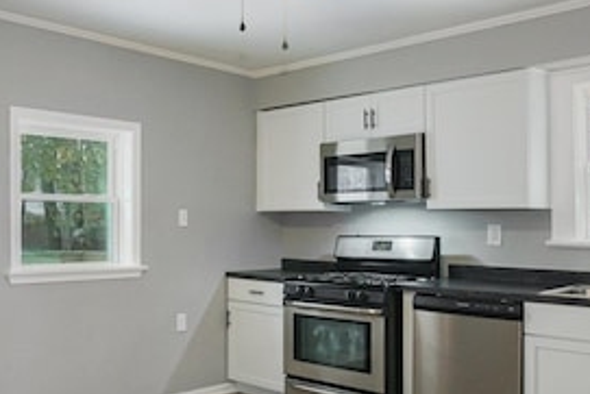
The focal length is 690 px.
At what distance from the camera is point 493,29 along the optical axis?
4.31 m

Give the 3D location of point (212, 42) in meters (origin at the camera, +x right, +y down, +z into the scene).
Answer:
(-0.57, -1.02, 4.56)

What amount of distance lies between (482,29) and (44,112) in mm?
2660

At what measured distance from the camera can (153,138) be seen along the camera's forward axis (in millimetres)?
4627

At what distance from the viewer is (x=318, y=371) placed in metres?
4.31

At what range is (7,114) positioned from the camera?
3800mm

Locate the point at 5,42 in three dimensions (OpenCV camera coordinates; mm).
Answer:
(-1675, -890, 3819)

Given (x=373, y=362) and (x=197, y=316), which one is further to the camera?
(x=197, y=316)

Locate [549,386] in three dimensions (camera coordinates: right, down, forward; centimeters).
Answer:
(123, 94, 355)

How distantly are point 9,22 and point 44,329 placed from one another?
1806 mm

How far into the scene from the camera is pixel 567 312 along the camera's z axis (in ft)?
11.5

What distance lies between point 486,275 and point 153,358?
2.20m

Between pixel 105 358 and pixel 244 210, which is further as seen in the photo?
pixel 244 210

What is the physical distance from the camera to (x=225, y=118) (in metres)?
5.19

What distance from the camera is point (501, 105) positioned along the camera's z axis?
13.7 ft

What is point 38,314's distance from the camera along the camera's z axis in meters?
3.89

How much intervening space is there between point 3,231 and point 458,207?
8.88 ft

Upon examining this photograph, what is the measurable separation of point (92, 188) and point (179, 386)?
1504 mm

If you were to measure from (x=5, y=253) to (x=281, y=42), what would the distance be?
2242mm

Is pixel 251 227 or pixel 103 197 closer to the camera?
pixel 103 197

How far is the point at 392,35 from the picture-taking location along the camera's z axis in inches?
180
